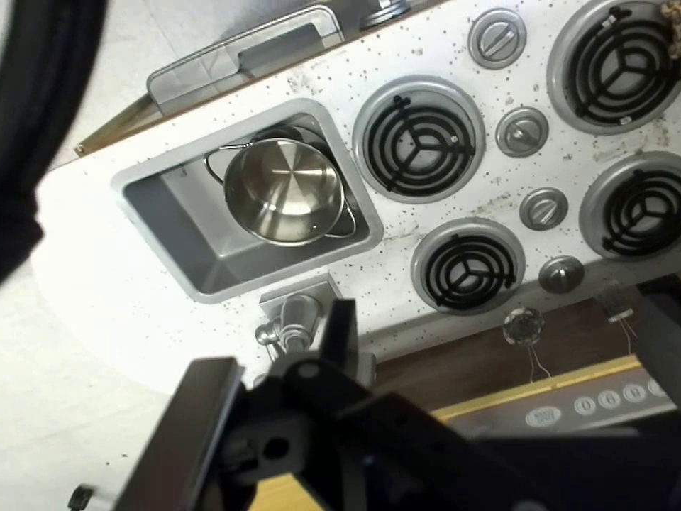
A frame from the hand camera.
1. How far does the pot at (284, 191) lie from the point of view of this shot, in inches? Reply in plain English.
The distance from the camera to the pot at (284, 191) is 22.5 in.
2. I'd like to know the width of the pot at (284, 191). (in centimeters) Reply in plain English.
The pot at (284, 191) is roughly 12.7 cm across.
